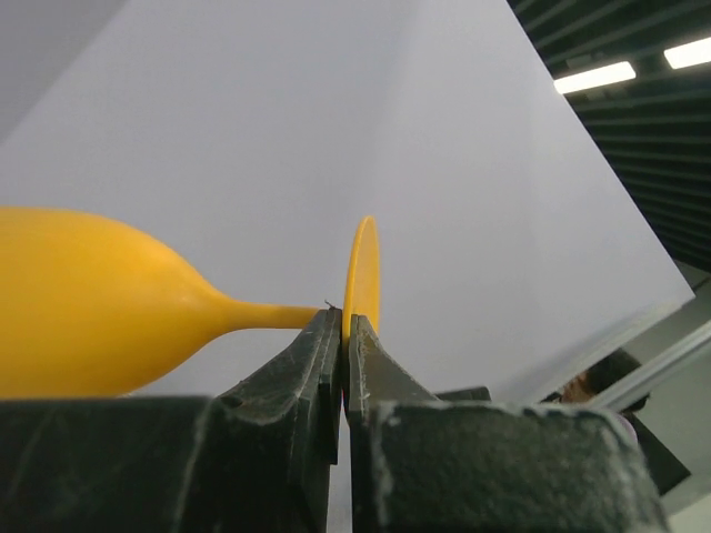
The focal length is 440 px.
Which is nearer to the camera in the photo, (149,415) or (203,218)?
(149,415)

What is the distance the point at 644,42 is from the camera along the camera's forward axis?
7.743 ft

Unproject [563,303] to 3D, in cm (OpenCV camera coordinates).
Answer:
(40.8, 6.6, 86.7)

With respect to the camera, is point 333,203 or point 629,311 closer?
point 333,203

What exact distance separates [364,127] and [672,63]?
2.418 meters

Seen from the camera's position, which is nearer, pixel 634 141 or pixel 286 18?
pixel 286 18

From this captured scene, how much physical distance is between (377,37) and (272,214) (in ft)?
1.102

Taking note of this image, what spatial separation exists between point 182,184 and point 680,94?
2.813 metres

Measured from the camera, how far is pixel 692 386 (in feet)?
9.635

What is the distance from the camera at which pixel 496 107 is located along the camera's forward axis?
74.6 cm

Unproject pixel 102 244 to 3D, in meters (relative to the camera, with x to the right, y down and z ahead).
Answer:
(-0.088, -0.009, 0.148)

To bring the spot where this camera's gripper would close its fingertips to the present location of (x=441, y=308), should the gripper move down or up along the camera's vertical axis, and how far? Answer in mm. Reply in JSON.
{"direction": "down", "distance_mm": 57}

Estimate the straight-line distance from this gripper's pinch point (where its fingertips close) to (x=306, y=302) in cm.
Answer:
67.0

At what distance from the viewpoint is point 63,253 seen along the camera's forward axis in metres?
0.139

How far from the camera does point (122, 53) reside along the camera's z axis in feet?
2.194

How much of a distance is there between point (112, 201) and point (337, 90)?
42.5cm

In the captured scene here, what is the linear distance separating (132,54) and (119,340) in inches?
27.47

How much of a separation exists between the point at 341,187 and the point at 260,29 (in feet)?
0.900

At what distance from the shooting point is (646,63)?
247.4 centimetres

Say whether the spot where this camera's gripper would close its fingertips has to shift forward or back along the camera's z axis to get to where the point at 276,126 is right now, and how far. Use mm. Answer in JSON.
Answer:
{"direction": "forward", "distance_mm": 566}

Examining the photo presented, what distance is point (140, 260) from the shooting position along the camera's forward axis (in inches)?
5.92

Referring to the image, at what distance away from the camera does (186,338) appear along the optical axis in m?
0.152

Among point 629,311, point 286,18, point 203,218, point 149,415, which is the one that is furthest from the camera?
point 629,311

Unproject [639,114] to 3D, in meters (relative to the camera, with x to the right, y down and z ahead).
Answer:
(1.851, -1.034, 2.853)

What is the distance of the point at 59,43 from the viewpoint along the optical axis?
616mm

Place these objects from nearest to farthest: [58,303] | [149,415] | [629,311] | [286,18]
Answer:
1. [149,415]
2. [58,303]
3. [286,18]
4. [629,311]

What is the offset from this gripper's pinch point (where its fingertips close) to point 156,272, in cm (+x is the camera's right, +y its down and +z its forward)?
(-6.7, -1.6, 0.2)
